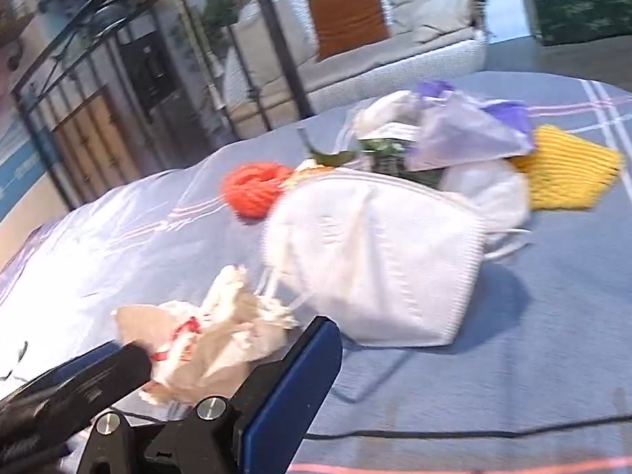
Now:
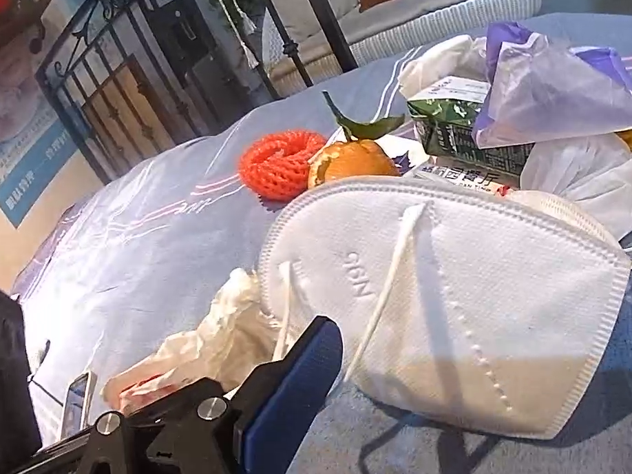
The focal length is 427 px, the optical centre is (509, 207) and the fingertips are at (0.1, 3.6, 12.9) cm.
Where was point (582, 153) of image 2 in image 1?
[481, 173]
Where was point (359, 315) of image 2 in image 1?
[326, 256]
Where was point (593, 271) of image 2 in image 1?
[469, 226]
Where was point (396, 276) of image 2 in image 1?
[353, 230]
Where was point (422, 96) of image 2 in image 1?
[371, 136]
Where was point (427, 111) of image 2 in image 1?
[375, 148]
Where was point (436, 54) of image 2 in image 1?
[383, 105]
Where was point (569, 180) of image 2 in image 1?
[472, 192]
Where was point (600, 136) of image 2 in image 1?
[493, 161]
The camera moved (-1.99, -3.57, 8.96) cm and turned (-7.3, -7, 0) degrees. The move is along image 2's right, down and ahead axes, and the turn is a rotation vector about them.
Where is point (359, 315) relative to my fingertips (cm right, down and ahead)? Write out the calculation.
In image 1: (326, 256)
Lens distortion: noticeable, but triangulation still works here
Corrected for the turn = (326, 256) rotated by (7.3, 7, 0) degrees = (386, 200)
Shift in y = 200 - 315 = -115 px
Pixels from centre = 200 - 207 = -7 px
Depth = (focal length · move down - pixels from centre · move ahead) / shift = (427 · (-3.57) - (-7) · 8.96) / (-115) = (-1524.39 - (-62.72)) / (-115) = -1461.67 / (-115) = 12.7 cm
Right of the camera ≈ -4.8 cm
Down from the camera ≈ 3.4 cm
From the fingertips = (right, down, depth) - fingertips = (-4.8, 3.4, 12.7) - (0.1, 3.6, 12.9) = (-4.9, -0.2, -0.2) cm
Between the fingers? maybe
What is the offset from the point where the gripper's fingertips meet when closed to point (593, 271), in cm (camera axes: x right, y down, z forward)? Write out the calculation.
In image 1: (469, 226)
Lens distortion: small
Corrected for the turn = (469, 226) rotated by (7.3, 7, 0) degrees = (521, 171)
Shift in y = 171 - 271 = -100 px
Pixels from centre = 171 - 207 = -36 px
Depth = (focal length · move down - pixels from centre · move ahead) / shift = (427 · (-3.57) - (-36) · 8.96) / (-100) = (-1524.39 - (-322.56)) / (-100) = -1201.83 / (-100) = 12.0 cm
Right of the camera = (x - centre x) · depth / focal length = (593 - 509) · 12.0 / 427 = 2.4 cm
Down from the camera = (y - centre y) · depth / focal length = (271 - 207) · 12.0 / 427 = 1.8 cm
From the fingertips = (right, down, depth) - fingertips = (2.4, 1.8, 12.0) - (0.1, 3.6, 12.9) = (2.3, -1.8, -0.9) cm
Between the fingers? no
